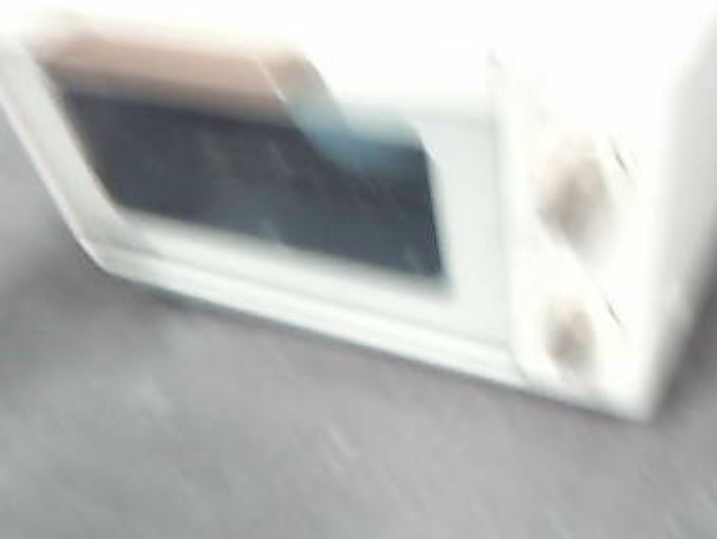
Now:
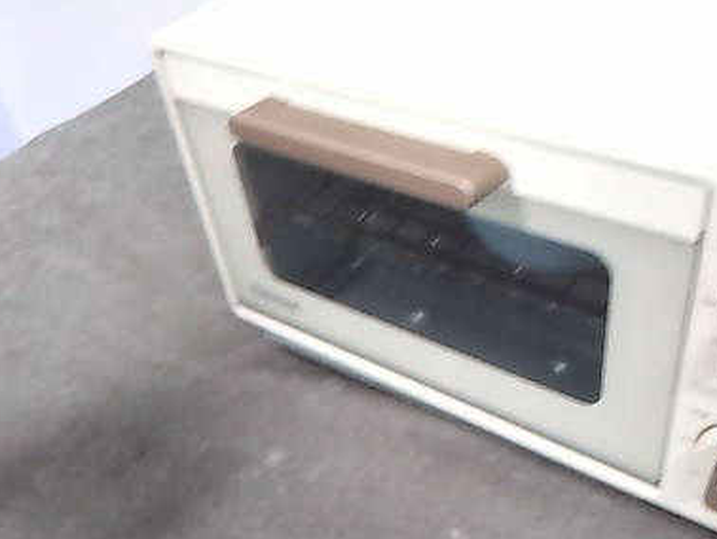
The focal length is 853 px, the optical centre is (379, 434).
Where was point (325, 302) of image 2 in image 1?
[180, 239]
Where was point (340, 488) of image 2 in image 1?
[225, 419]
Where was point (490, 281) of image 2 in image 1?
[328, 190]
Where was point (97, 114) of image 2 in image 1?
out of view
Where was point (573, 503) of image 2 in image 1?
[446, 396]
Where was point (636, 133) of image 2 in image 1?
[428, 19]
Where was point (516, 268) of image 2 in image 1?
[349, 172]
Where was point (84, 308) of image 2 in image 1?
out of view
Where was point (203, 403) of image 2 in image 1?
[78, 360]
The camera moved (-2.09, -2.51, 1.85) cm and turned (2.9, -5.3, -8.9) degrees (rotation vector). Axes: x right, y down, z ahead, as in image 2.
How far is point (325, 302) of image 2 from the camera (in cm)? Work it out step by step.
Same point in image 1: (180, 239)
Lens distortion: small
Corrected for the turn = (180, 239) rotated by (-2.9, 5.3, 8.9) degrees = (291, 265)
Parallax in y = 265 - 302 = -37 px
Pixels from centre = 265 - 434 = -169 px
Depth = (focal length * move down - pixels from centre * move ahead) / parallax = (853 * (-2.51) - (-169) * 1.85) / (-37) = (-2141.03 - (-312.65)) / (-37) = -1828.38 / (-37) = 49.4 cm
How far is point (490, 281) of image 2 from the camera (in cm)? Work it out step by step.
Same point in image 1: (328, 190)
Lens distortion: small
Corrected for the turn = (328, 190) rotated by (-2.9, 5.3, 8.9) degrees = (441, 237)
Parallax in x = 441 - 490 = -49 px
Pixels from centre = 441 - 379 = 62 px
Depth = (focal length * move right - pixels from centre * move ahead) / parallax = (853 * (-2.09) - 62 * 1.85) / (-49) = (-1782.77 - 114.7) / (-49) = -1897.47 / (-49) = 38.7 cm
